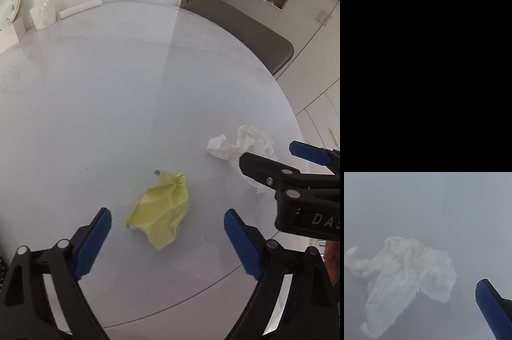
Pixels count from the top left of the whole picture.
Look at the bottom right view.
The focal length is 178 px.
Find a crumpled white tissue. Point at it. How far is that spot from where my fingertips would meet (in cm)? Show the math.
Where the fingertips would meet: at (403, 280), depth ≈ 12.9 cm
Crumpled white tissue: at (402, 272), depth ≈ 14.9 cm
Ahead = object depth - fingertip depth = 14.9 - 12.9 = 2.0 cm
Right of the fingertips ≈ -0.1 cm
Down from the fingertips ≈ -0.2 cm
Distance = √(ahead² + right² + down²) = √(2.0² + (-0.1)² + (-0.2)²) = 2.0 cm
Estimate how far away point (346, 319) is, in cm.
13.9
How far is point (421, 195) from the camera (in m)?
0.176
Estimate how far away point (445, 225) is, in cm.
16.1
